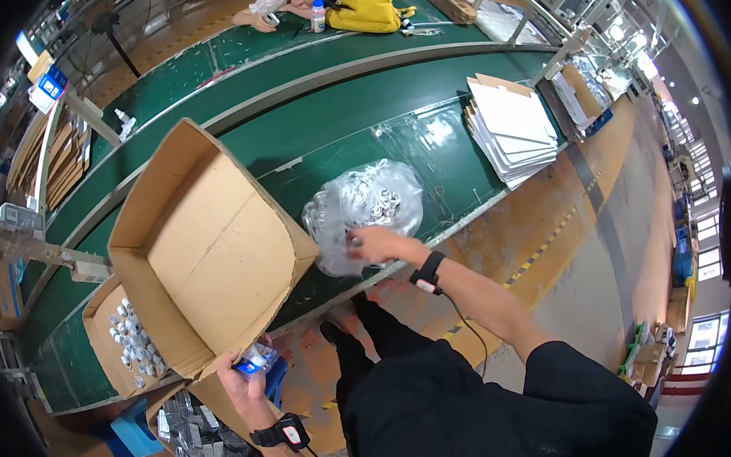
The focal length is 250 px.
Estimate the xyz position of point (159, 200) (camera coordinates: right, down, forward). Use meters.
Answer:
(-0.553, -0.072, 0.507)

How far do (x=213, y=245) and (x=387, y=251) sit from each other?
402mm

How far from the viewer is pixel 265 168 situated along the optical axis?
2.271 feet

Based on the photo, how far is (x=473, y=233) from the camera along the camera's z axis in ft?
5.22

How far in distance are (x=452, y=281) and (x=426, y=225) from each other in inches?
13.04

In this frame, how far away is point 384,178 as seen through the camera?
0.68 metres

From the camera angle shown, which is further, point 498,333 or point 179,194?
point 179,194

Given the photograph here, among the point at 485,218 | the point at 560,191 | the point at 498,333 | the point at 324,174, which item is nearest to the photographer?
the point at 498,333

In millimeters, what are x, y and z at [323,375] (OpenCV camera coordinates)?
(-225, 814, 1209)

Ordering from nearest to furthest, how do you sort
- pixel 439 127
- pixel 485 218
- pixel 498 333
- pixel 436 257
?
pixel 498 333
pixel 436 257
pixel 439 127
pixel 485 218

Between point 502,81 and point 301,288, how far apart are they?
1.13m

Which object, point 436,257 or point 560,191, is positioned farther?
point 560,191

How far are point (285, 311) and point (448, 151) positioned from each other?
701mm

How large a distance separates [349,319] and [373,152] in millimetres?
907

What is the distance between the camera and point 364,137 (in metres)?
0.76

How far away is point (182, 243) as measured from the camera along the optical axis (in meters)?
0.52

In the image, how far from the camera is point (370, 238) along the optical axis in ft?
1.59

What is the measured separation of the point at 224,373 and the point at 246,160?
1.962 feet

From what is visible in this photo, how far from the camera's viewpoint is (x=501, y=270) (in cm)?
157.3

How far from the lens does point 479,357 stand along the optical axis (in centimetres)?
137.8

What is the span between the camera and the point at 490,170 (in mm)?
797

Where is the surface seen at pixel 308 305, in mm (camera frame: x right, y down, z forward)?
(-149, 204, 638)

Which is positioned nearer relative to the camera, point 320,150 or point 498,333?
point 498,333
